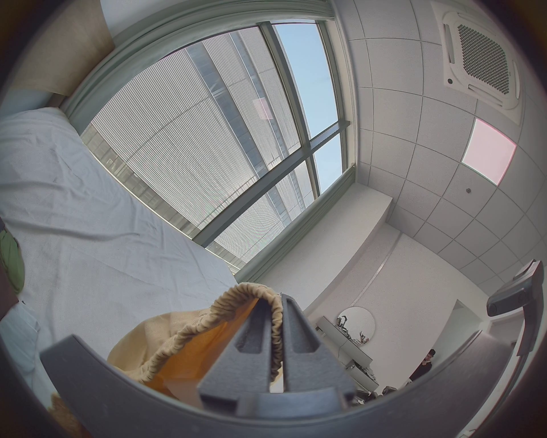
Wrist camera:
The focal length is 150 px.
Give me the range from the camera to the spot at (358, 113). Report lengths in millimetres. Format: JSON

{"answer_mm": 1614}

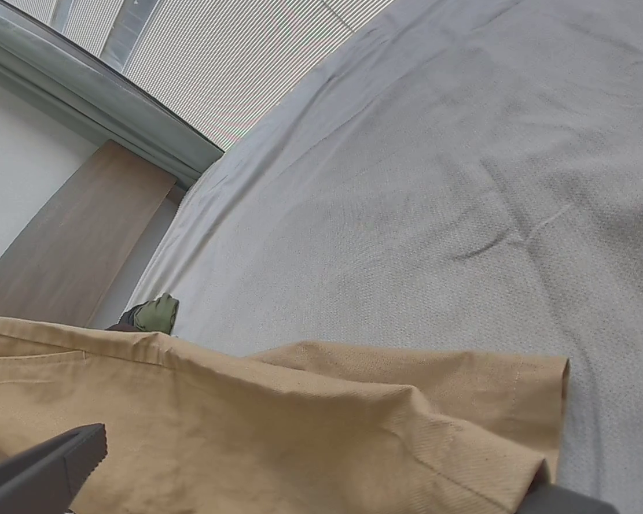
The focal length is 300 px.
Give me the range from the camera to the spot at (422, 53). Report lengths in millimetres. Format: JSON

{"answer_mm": 379}

